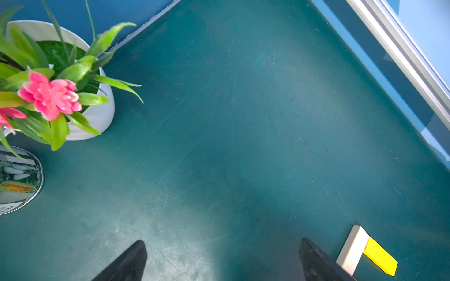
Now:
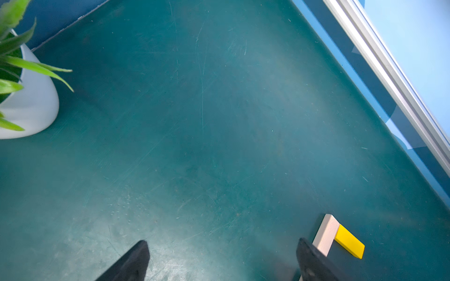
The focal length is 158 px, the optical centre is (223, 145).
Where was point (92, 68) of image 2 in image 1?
[139, 79]
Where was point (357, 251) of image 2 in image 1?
[389, 268]
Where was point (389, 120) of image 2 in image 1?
[425, 129]
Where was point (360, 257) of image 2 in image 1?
[392, 274]
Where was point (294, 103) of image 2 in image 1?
[321, 111]
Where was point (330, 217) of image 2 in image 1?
[359, 228]
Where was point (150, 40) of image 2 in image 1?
[188, 53]
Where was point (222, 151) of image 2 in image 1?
[250, 156]
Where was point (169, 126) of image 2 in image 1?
[202, 132]
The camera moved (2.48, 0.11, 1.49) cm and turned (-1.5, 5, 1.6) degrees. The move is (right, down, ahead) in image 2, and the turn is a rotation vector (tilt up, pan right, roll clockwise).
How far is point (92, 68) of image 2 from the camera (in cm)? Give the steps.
Match in image 1: (139, 79)
Lens distortion: small
With the camera's turn undone = (139, 79) rotated by (1.5, -5, -1.6) degrees = (117, 73)
Parallax in x = 117 - 92 = 25 px
Pixels from centre = 117 - 223 = -106 px
Depth = (focal length * move right - pixels from centre * move ahead) / parallax = (158 * 2.48 - (-106) * 1.49) / 25 = (391.84 - (-157.94)) / 25 = 549.78 / 25 = 22.0 cm
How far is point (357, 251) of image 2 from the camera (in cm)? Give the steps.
Match in image 1: (389, 268)
Lens distortion: small, but non-square pixels can throw off triangulation
Depth by eye ≈ 32.7 cm
